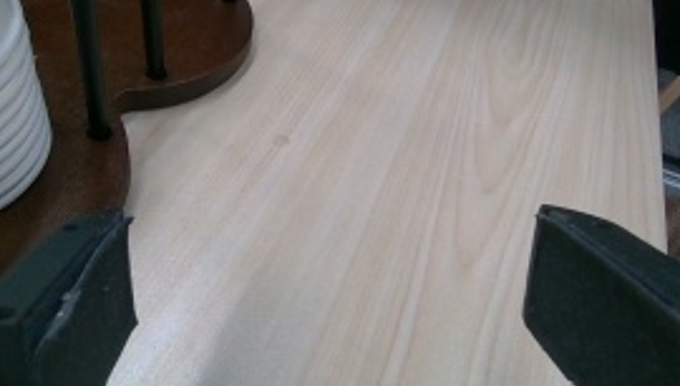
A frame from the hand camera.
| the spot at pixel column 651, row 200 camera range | 236 millimeters. |
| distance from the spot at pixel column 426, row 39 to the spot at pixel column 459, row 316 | 153 millimeters. |
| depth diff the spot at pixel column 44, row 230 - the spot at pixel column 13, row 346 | 92 millimeters. |
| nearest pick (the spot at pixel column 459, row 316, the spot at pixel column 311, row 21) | The spot at pixel column 459, row 316. |
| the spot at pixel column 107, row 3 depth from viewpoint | 227 millimeters. |
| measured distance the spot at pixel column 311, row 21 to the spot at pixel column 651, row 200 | 168 millimeters. |
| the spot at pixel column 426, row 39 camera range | 280 millimeters. |
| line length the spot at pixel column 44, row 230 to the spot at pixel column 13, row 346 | 104 millimeters. |
